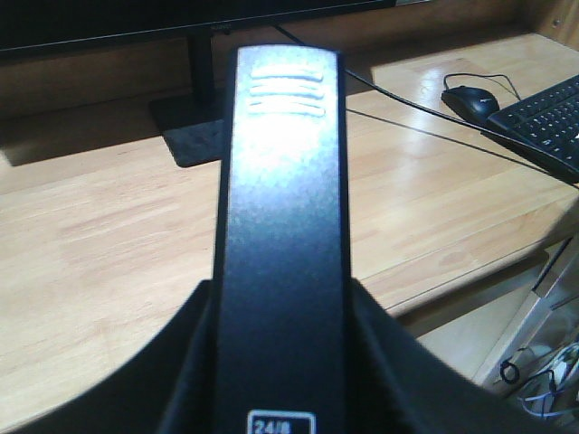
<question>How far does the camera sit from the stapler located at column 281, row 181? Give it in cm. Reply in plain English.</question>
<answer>It's roughly 10.6 centimetres from the lens.</answer>
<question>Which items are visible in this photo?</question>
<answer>The photo shows a wooden desk, the lower part of a monitor on its stand, a keyboard, a computer mouse, several cables, and a dark elongated object resembling a stapler between dark gripper fingers.</answer>
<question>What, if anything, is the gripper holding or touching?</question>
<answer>The gripper appears to be holding a dark, elongated object that resembles a stapler between its fingers.</answer>
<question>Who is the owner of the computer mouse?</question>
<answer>The owner of the computer mouse cannot be determined from the photo.</answer>
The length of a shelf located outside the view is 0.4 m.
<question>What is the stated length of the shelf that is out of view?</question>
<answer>0.4 m</answer>
